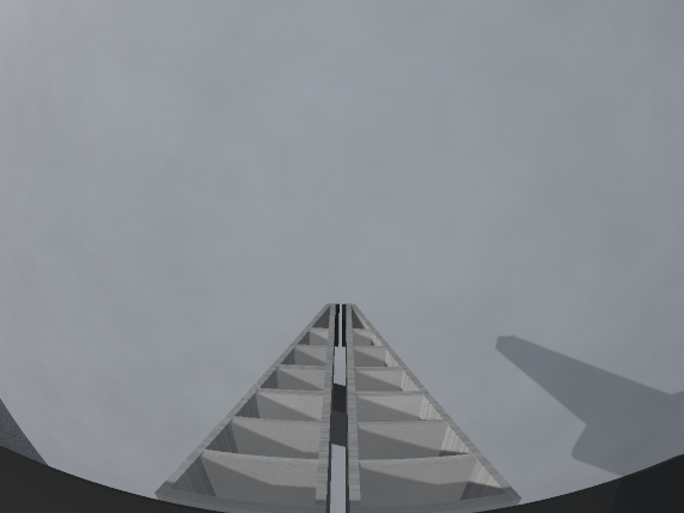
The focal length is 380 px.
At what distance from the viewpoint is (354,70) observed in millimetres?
156

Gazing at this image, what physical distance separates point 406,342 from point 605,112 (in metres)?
0.17

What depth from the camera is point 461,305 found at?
0.654 ft

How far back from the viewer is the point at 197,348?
22.6 centimetres

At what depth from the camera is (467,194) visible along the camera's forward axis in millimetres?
175

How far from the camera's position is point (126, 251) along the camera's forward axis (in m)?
0.20

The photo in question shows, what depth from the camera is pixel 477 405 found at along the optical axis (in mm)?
230

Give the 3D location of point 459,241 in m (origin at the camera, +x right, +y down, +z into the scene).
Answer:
(0.059, -0.007, 0.185)

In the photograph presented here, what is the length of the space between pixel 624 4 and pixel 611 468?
15.10 inches

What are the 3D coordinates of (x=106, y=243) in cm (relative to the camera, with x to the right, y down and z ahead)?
(-14.4, -0.7, 20.1)

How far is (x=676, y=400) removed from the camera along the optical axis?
228 mm

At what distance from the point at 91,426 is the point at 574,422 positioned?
0.42 meters

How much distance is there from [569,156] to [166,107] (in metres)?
0.20

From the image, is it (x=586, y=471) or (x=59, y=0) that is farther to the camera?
(x=586, y=471)

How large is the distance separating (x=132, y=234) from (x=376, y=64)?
16.1cm

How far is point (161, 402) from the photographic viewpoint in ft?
0.83

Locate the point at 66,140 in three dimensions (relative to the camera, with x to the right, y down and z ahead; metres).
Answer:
(-0.164, -0.067, 0.176)

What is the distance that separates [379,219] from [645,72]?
0.553 ft

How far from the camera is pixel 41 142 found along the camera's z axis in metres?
0.18
